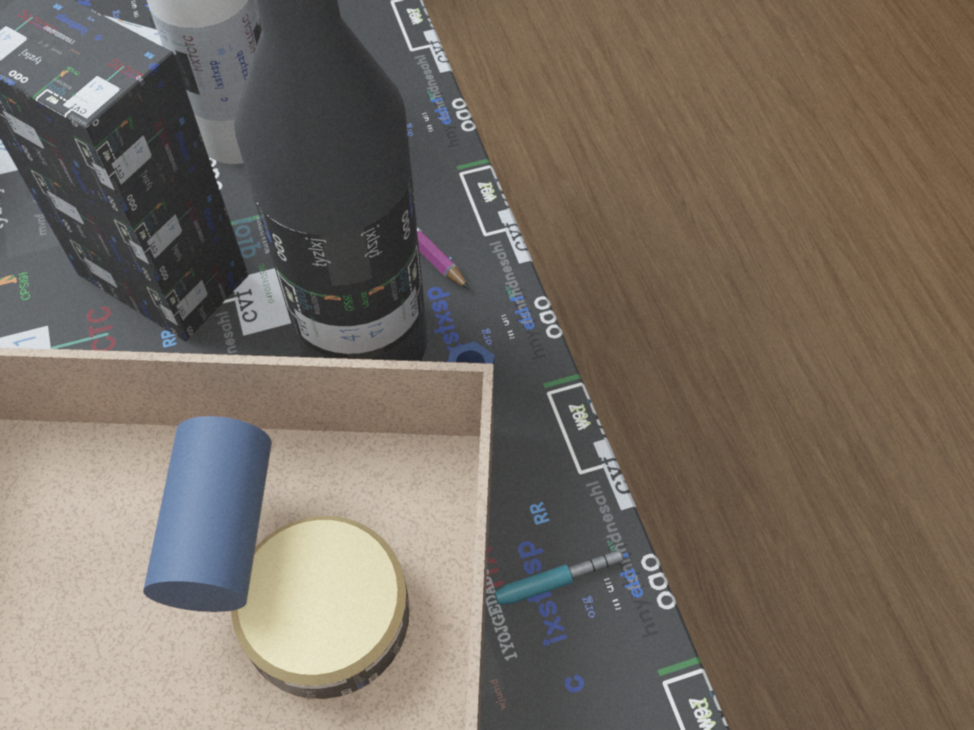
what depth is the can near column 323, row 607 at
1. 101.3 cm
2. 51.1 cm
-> 2
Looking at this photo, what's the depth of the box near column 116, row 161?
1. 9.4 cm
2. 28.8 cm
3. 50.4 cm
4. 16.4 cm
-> 3
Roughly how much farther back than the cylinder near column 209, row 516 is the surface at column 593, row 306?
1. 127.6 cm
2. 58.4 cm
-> 1
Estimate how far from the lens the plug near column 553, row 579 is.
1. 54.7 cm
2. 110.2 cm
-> 1
